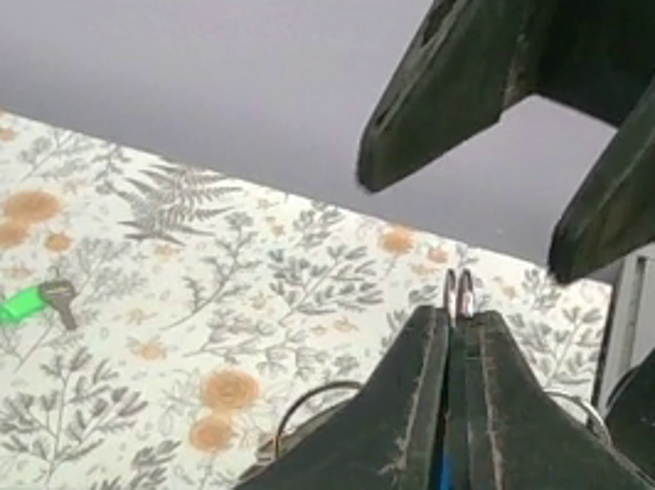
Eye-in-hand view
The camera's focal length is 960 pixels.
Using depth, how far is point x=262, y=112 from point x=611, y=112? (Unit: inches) 27.3 in
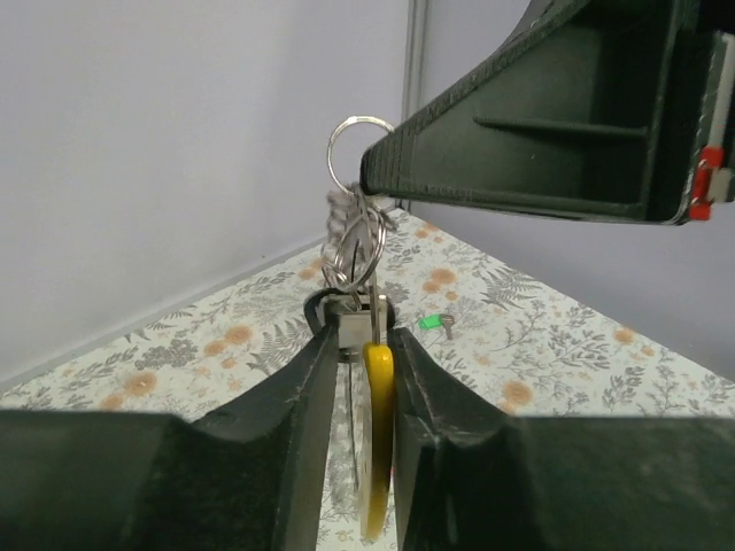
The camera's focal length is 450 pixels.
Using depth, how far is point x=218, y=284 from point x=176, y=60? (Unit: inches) 13.9 in
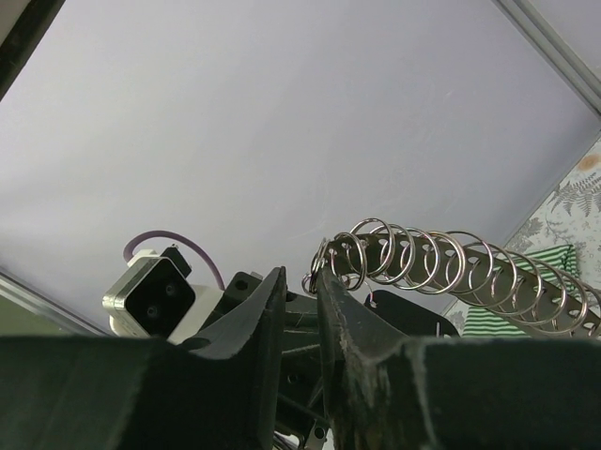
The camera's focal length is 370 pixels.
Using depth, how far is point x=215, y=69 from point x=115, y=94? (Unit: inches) 7.3 in
